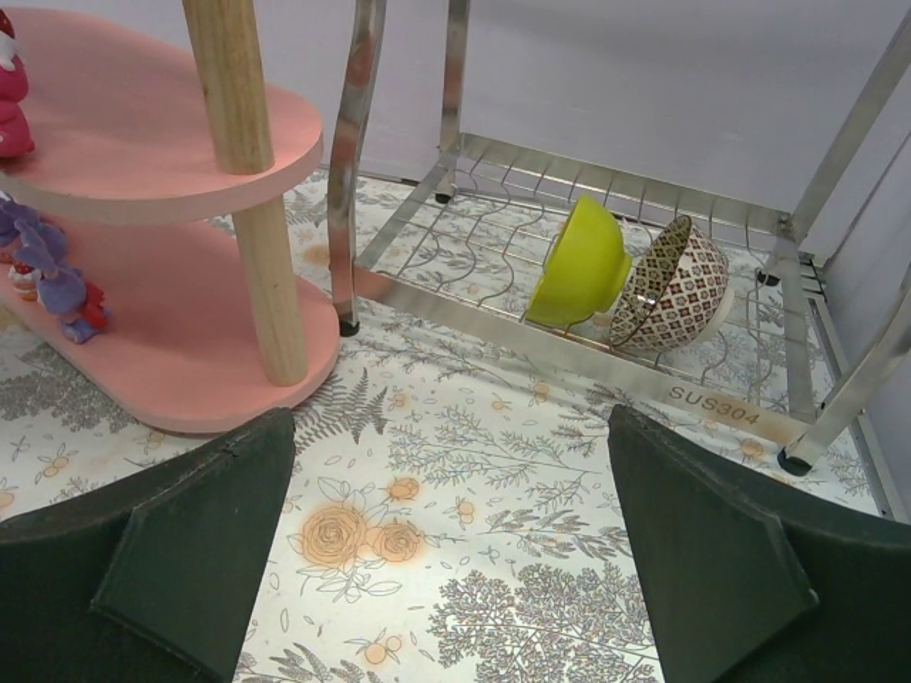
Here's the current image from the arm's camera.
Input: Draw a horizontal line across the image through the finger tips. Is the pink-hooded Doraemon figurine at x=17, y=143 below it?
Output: No.
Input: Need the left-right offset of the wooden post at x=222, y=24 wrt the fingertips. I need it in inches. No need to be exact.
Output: left by 4
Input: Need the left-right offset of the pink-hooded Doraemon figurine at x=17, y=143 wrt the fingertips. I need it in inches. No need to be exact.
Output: left by 9
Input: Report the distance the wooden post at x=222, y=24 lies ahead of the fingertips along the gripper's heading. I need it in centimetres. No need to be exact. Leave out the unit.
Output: 18
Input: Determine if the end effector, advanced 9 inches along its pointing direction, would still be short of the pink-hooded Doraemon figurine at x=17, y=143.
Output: No.
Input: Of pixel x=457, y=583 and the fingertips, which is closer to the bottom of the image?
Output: Pixel x=457, y=583.
